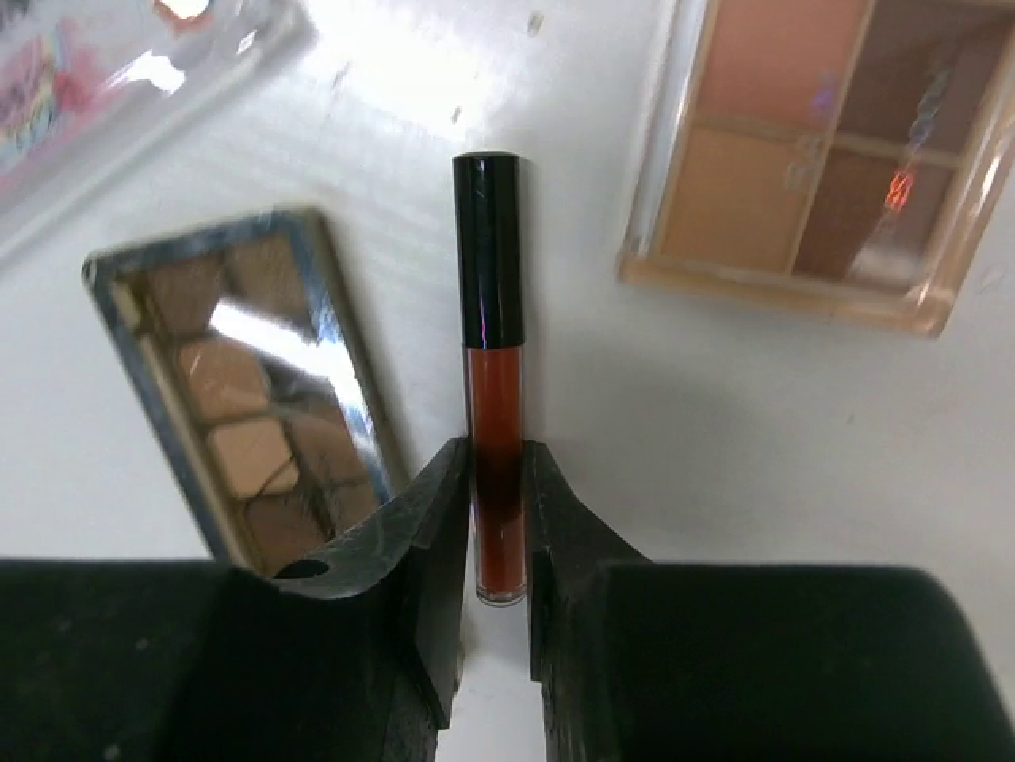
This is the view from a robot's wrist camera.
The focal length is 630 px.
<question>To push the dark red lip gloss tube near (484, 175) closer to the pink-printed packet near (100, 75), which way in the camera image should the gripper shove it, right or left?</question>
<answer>left</answer>
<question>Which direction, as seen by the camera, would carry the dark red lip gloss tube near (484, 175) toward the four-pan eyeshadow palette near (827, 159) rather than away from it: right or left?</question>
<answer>right</answer>
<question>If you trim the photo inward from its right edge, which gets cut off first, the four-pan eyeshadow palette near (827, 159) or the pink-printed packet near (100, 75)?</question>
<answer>the four-pan eyeshadow palette</answer>
